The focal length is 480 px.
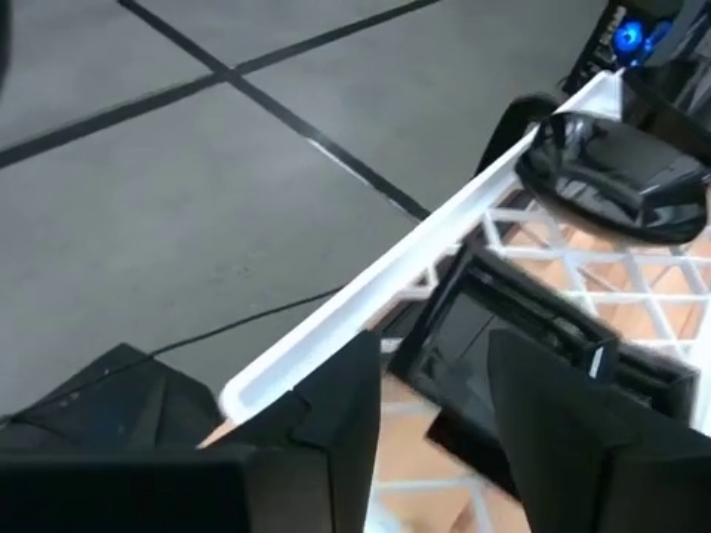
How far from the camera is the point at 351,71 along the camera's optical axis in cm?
212.9

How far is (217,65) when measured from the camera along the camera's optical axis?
197.9 centimetres

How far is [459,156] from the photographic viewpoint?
1.89m

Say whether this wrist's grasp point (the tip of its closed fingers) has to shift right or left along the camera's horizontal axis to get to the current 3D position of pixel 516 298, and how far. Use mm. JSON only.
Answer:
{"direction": "right", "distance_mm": 35}

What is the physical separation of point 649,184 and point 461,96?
2.10 meters

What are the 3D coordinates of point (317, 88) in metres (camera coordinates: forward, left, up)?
(1.998, 0.151, 0.735)

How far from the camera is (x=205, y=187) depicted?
5.042 ft

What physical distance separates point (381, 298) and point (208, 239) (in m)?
1.30

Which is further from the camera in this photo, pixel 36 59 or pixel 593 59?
pixel 593 59

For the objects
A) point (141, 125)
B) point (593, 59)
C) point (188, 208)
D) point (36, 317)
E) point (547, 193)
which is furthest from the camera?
point (593, 59)

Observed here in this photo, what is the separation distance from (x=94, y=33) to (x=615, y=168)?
2.22 meters

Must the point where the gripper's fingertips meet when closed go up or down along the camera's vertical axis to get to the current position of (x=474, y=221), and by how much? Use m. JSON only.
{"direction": "up", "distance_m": 0.042}

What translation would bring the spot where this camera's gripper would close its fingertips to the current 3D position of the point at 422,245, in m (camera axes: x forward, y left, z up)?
(0.098, -0.010, 0.029)

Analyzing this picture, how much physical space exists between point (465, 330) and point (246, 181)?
151.0 cm

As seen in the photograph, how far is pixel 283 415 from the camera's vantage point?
6.7 centimetres

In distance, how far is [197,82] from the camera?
1874 millimetres

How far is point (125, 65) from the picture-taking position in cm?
184.2

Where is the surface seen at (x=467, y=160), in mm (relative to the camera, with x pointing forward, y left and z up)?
(1872, -445, 418)

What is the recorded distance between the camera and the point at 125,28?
1988 millimetres

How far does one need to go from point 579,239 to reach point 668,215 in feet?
0.13

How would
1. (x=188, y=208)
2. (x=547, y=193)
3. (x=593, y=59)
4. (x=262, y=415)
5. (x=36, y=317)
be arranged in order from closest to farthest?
(x=262, y=415) < (x=547, y=193) < (x=36, y=317) < (x=188, y=208) < (x=593, y=59)

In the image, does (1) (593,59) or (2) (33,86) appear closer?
(2) (33,86)

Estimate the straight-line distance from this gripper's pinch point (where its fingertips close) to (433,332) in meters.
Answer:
0.05

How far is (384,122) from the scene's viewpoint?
193.4cm

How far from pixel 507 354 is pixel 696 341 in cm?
16.9

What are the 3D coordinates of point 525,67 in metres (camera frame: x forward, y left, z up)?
(2.458, -0.894, 1.048)

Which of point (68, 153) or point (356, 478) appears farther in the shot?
point (68, 153)
